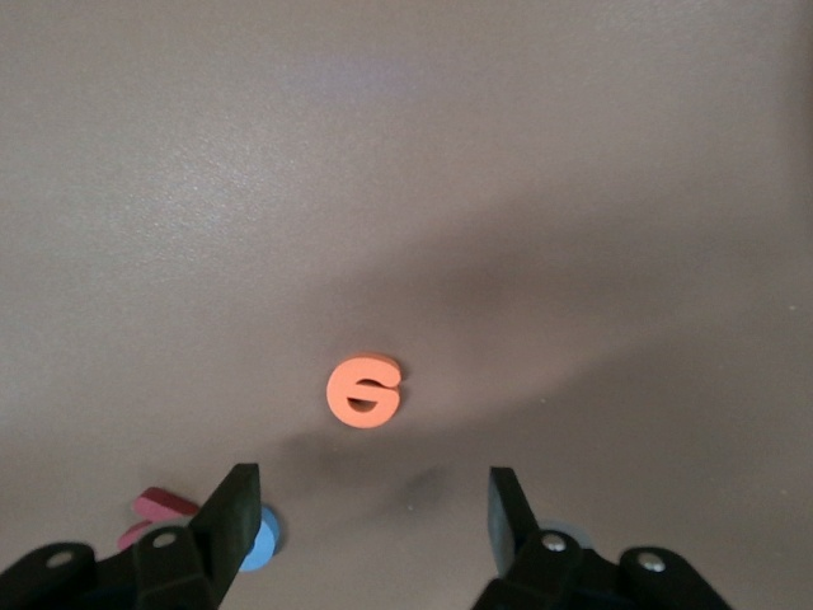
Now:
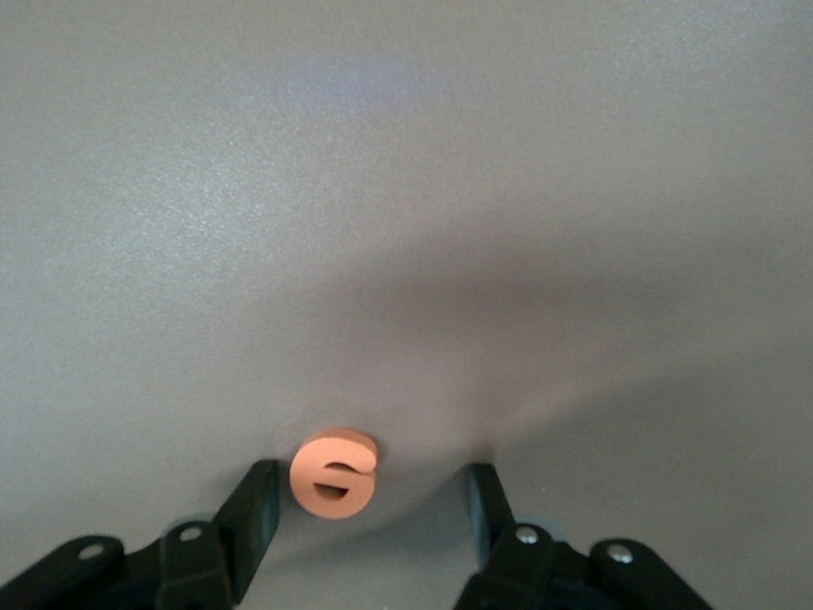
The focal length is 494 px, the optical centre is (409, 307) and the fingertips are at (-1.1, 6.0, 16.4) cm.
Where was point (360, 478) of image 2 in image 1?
[387, 392]
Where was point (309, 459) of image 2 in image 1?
[343, 377]
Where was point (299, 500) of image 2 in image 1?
[335, 412]
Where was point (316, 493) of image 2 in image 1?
[350, 406]
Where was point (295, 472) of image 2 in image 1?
[331, 388]
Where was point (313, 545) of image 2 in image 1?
[347, 453]
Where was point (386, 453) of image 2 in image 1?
[409, 372]
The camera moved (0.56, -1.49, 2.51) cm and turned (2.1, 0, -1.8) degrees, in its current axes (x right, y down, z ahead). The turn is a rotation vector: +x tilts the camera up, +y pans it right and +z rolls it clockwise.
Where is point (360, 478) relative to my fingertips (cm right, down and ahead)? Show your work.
Same point in image 1: (387, 392)
Lens distortion: small
With the camera's turn undone = (387, 392) rotated by (-2.1, 0, 1.8) degrees = (384, 410)
Parallax in y = 410 - 478 = -68 px
Pixels from centre = 410 - 307 = 103 px
Depth = (focal length * move down - pixels from centre * move ahead) / parallax = (494 * (-1.49) - 103 * 2.51) / (-68) = (-736.06 - 258.53) / (-68) = -994.59 / (-68) = 14.6 cm
Right of the camera = (x - centre x) * depth / focal length = (360 - 409) * 14.6 / 494 = -1.4 cm
Down from the camera = (y - centre y) * depth / focal length = (478 - 307) * 14.6 / 494 = 5.1 cm
Offset = (right, down, depth) - fingertips = (-1.4, 5.1, 14.6) - (-1.1, 6.0, 16.4) = (-0.3, -0.9, -1.8) cm
If I closed now, would that point be between the fingertips? maybe
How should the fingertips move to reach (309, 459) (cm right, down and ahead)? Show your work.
Same point in image 1: (343, 377)
Lens distortion: small
With the camera's turn undone = (343, 377) rotated by (-2.1, 0, 1.8) degrees = (340, 393)
Parallax in y = 393 - 459 = -66 px
Pixels from centre = 393 - 307 = 86 px
Depth = (focal length * move down - pixels from centre * move ahead) / parallax = (494 * (-1.49) - 86 * 2.51) / (-66) = (-736.06 - 215.86) / (-66) = -951.92 / (-66) = 14.4 cm
Right of the camera = (x - centre x) * depth / focal length = (309 - 409) * 14.4 / 494 = -2.9 cm
Down from the camera = (y - centre y) * depth / focal length = (459 - 307) * 14.4 / 494 = 4.4 cm
Offset = (right, down, depth) - fingertips = (-2.9, 4.4, 14.4) - (-1.1, 6.0, 16.4) = (-1.8, -1.6, -2.0) cm
If I closed now, would that point be between the fingertips? maybe
